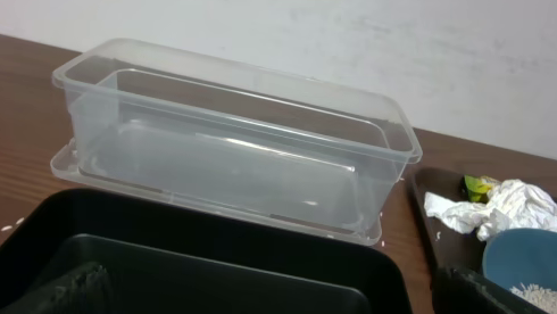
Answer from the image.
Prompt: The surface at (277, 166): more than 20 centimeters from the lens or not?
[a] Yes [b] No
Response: [a] Yes

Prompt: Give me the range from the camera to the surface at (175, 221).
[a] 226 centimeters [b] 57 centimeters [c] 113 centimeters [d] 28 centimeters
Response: [d] 28 centimeters

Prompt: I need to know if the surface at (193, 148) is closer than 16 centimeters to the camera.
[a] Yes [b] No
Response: [b] No

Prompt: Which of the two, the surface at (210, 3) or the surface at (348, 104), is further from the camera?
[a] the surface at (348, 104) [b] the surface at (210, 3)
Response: [b] the surface at (210, 3)

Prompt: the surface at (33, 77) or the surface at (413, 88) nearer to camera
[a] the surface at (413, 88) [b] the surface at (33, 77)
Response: [b] the surface at (33, 77)

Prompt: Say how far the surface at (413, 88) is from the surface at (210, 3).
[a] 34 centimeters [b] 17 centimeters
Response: [a] 34 centimeters

